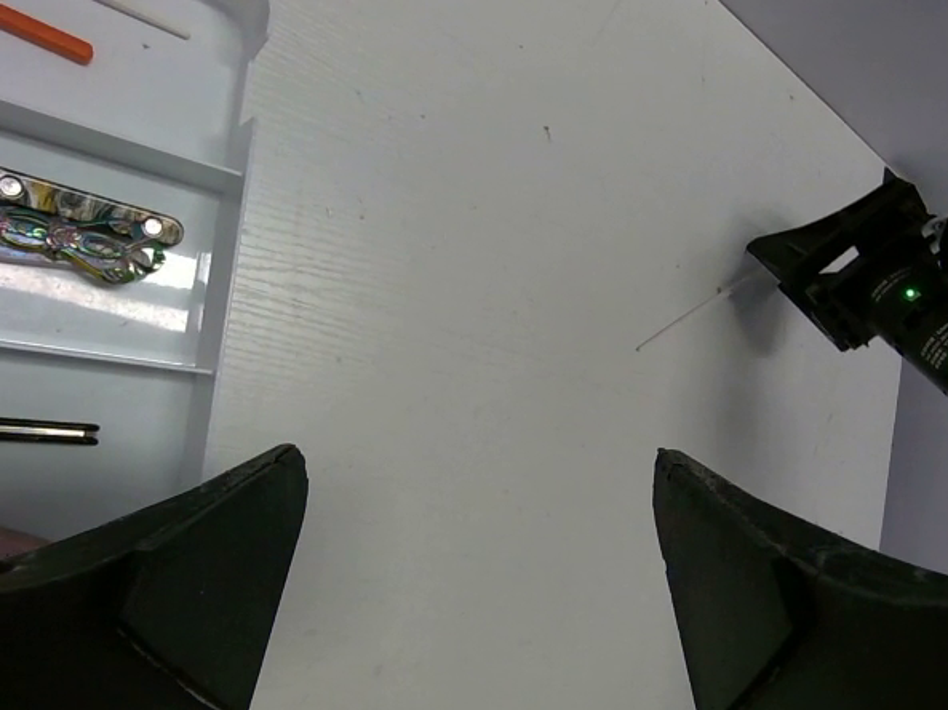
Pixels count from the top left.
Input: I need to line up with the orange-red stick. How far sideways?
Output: left: 15.7 cm
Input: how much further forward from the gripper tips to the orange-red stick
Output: 16.5 cm
